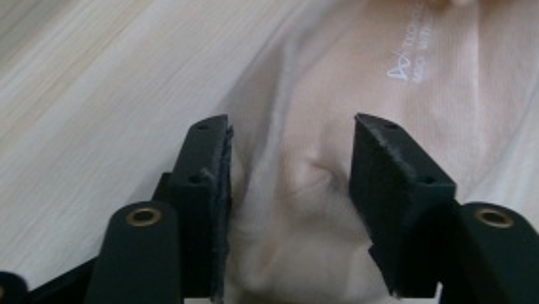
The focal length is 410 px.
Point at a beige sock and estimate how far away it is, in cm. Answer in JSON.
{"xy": [414, 42], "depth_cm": 13.5}
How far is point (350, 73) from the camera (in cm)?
12.5
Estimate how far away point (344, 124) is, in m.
0.113
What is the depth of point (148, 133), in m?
0.127
